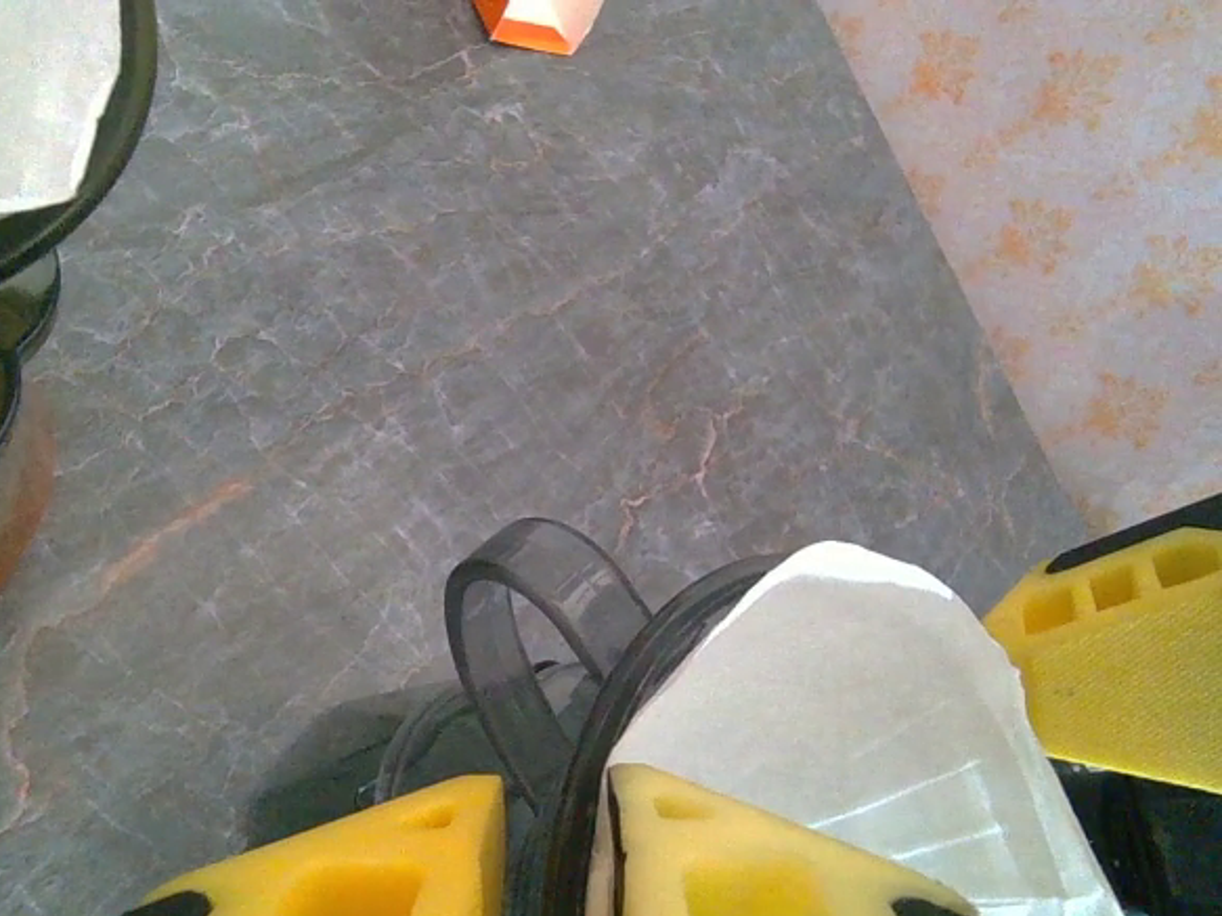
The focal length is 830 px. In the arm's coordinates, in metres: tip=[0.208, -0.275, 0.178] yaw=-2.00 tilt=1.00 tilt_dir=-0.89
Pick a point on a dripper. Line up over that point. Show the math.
Dripper: pixel (663, 623)
Going straight down, the gripper lands at: (549, 810)
Error right in the image ≈ 0.017 m
Error up in the image ≈ 0.024 m
Image right, in the arm's axes = (cos(yaw), sin(yaw)) = (cos(-2.00), sin(-2.00)) = (-0.416, -0.909)
Image up, in the arm's axes = (-sin(yaw), cos(yaw)) = (0.909, -0.416)
Move = error right * image right + error up * image up = 0.017 * (-0.416, -0.909) + 0.024 * (0.909, -0.416) = (0.015, -0.025) m
Goal = tip + move = (0.208, -0.275) + (0.015, -0.025) = (0.223, -0.300) m
Distance to move = sqrt(0.015^2 + (-0.025)^2) = 0.029 m
Already lined up (within 0.02 m)? 0.029 >= 0.02, so no
